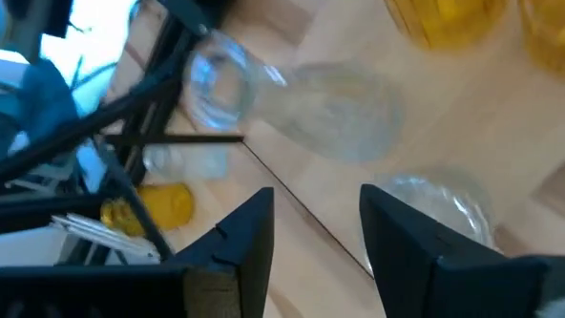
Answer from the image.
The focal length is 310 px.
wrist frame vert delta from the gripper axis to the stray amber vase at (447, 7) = 6.7 centimeters up.
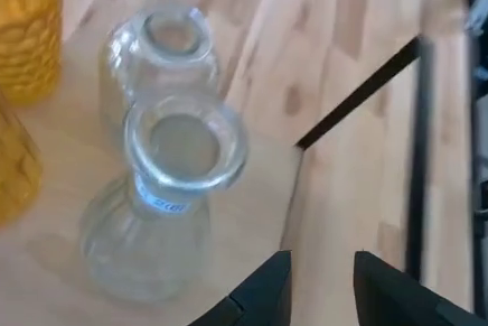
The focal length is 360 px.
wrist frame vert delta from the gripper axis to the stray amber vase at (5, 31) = 7.3 centimeters up.
